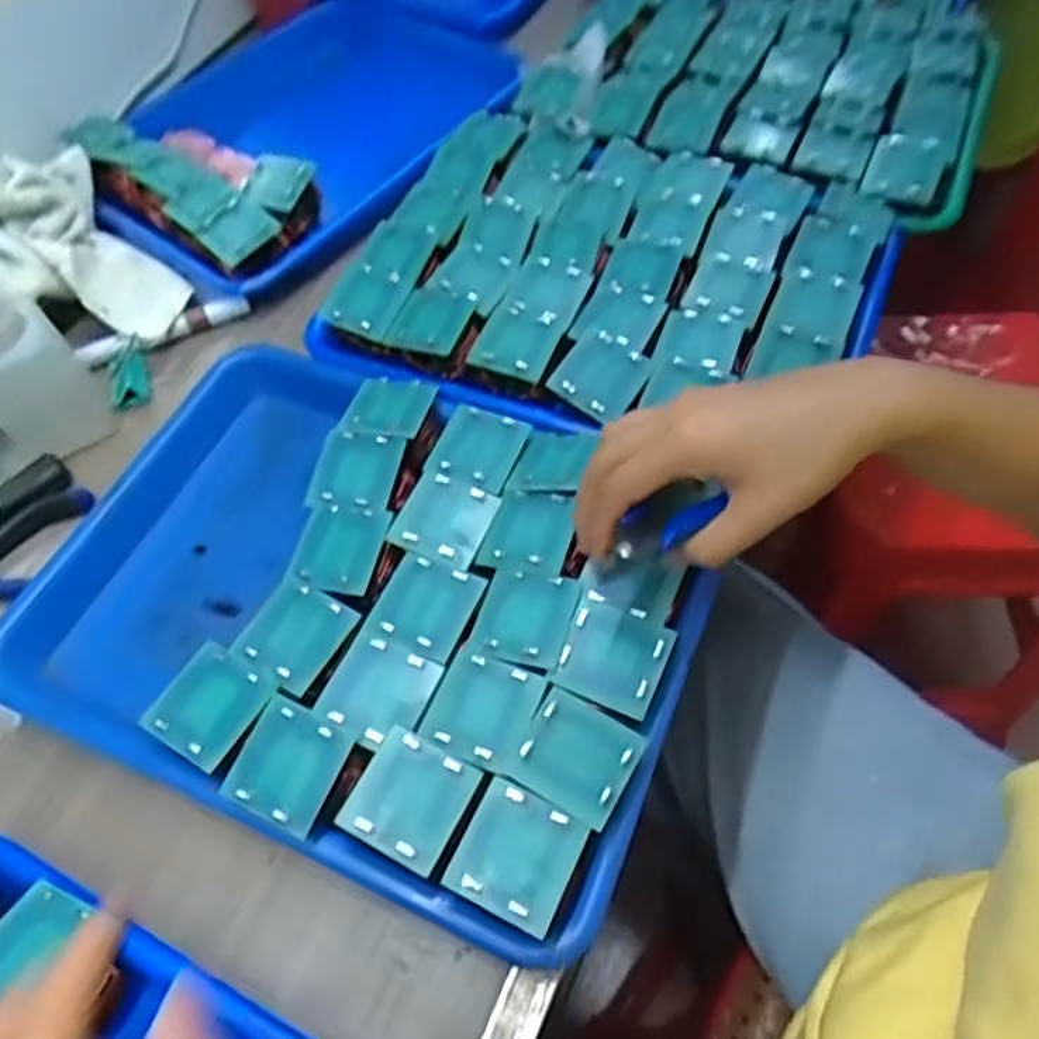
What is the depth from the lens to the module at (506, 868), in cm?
31.7
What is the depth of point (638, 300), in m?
0.50
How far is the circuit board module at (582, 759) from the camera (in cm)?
33.5
